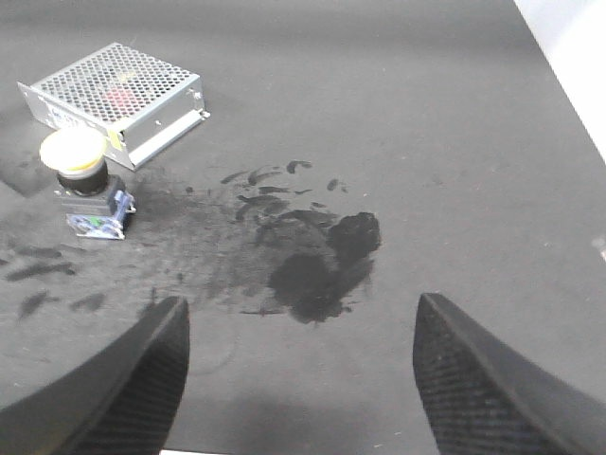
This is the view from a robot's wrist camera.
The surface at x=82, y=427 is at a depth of 6.4 centimeters.
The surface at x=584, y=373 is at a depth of 28.0 centimeters.
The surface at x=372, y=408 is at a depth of 26.4 centimeters.
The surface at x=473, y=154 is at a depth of 41.7 centimeters.
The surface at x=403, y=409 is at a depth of 26.4 centimeters.
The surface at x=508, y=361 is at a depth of 8.5 centimeters.
